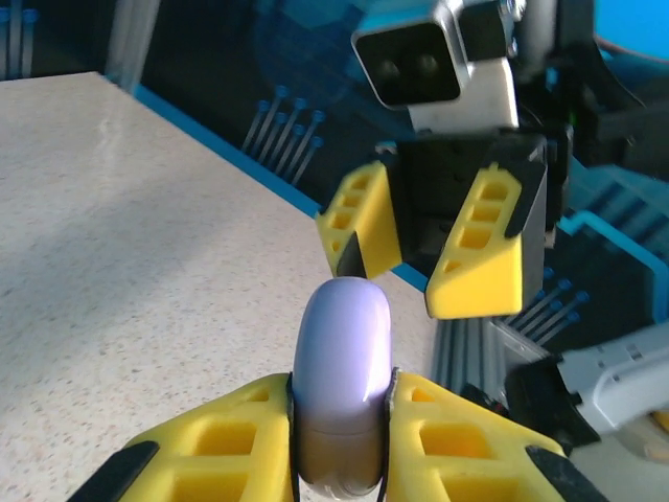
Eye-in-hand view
farther from viewpoint pixel (643, 214) vs the lilac charging case near (341, 366):
pixel (643, 214)
pixel (97, 433) range from camera:
30.7cm
farther from lens, pixel (433, 139) or pixel (96, 221):
pixel (96, 221)
depth to pixel (448, 122):
20.6cm
pixel (509, 189) z-depth:
15.6cm
lens-to-pixel (524, 29) distance:
21.6cm
